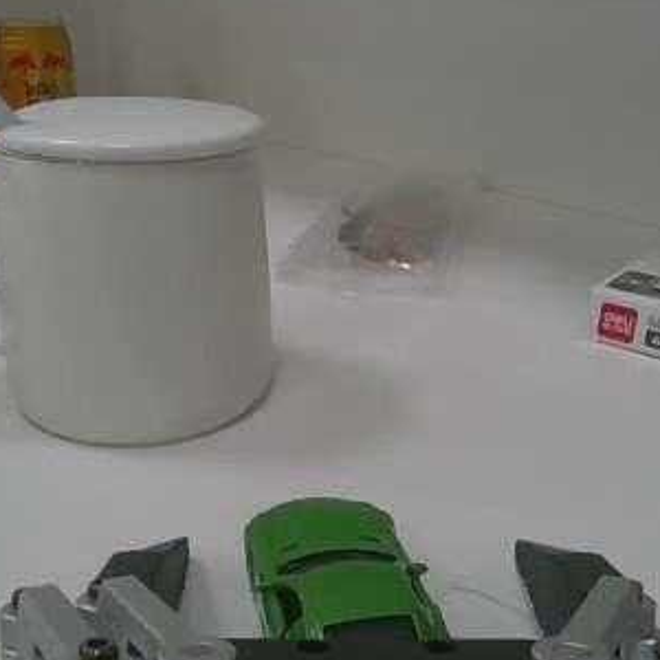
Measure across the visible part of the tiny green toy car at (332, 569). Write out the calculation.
True size ≈ 4.2 cm
Opposite edges: (247, 569), (425, 569)
Apparent size = 425 − 247 = 178 px
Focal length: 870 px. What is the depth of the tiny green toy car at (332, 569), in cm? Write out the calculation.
Distance from the camera = focal length × true size / apparent size = 870 × 4.2 / 178 = 20.5 cm
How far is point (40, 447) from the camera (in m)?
0.28
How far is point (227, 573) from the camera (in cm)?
22.3
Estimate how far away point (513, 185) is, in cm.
57.1
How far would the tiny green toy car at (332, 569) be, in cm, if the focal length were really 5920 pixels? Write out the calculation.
Distance from the camera = focal length × true size / apparent size = 5920 × 4.2 / 178 = 139.7 cm
